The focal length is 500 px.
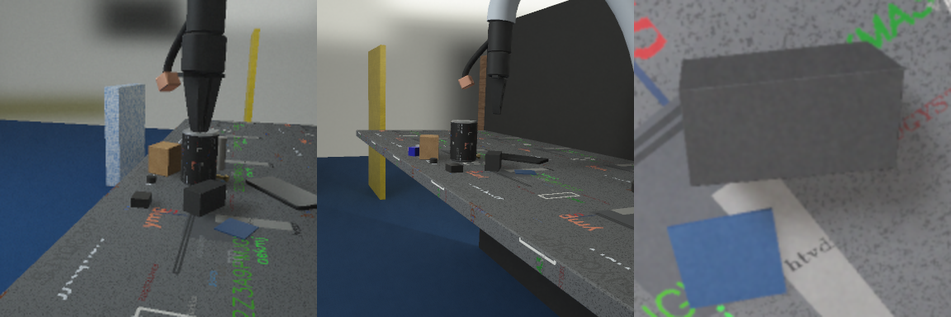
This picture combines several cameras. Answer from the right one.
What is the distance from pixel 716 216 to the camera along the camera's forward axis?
22.5 cm

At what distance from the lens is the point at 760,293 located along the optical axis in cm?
24.5

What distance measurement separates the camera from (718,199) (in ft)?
0.727

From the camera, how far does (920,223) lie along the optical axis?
244mm

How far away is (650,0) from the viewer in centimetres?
18.2

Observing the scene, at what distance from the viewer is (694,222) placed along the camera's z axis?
224 mm
